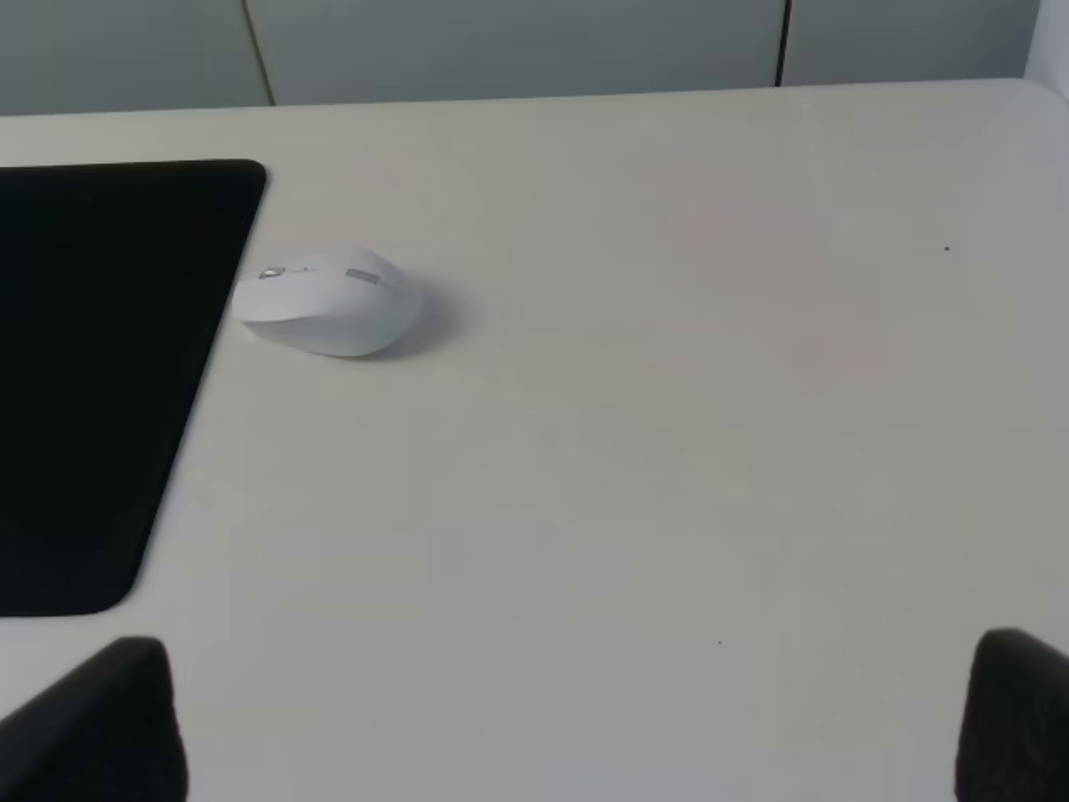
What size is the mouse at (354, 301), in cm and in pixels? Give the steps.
Actual size ~ 9.3 cm
Edge pixels: (233, 301), (420, 301)
Apparent size = 420 - 233 = 187 px
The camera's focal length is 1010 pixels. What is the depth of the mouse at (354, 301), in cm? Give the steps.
Depth = focal length * actual size / apparent size = 1010 * 9.3 / 187 = 50.2 cm
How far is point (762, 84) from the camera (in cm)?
77.8
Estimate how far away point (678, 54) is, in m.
0.761
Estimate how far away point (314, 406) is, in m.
0.494
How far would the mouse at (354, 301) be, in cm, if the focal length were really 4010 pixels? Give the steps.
Depth = focal length * actual size / apparent size = 4010 * 9.3 / 187 = 199.4 cm
